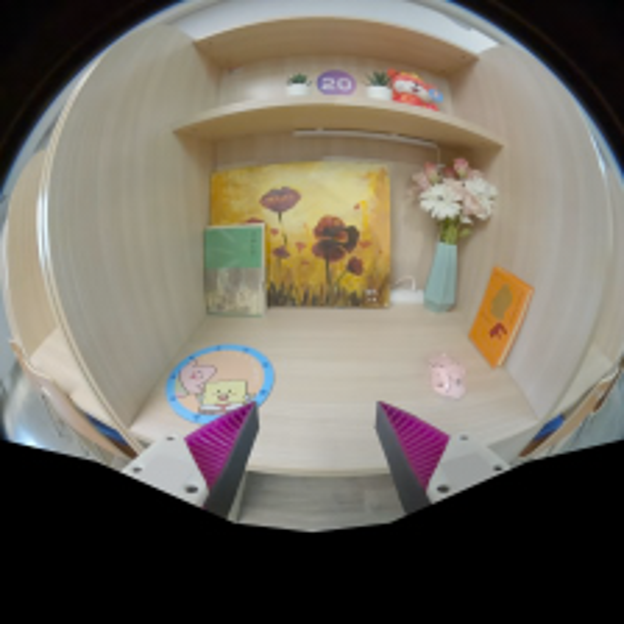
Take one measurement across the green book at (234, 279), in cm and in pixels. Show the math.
Physical size ≈ 22.9 cm
Endpoints: (232, 227), (236, 314)
Size in the image = √((236 − 232)² + (314 − 227)²) = 87 px
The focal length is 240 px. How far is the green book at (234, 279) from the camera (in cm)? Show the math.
Depth = focal length × physical size ÷ size in the image = 240 × 22.9 ÷ 87 = 63.2 cm
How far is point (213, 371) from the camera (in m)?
0.438
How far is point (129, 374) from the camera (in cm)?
32.0
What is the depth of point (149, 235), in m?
0.367
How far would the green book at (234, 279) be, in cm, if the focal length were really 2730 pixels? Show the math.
Depth = focal length × physical size ÷ size in the image = 2730 × 22.9 ÷ 87 = 718.6 cm
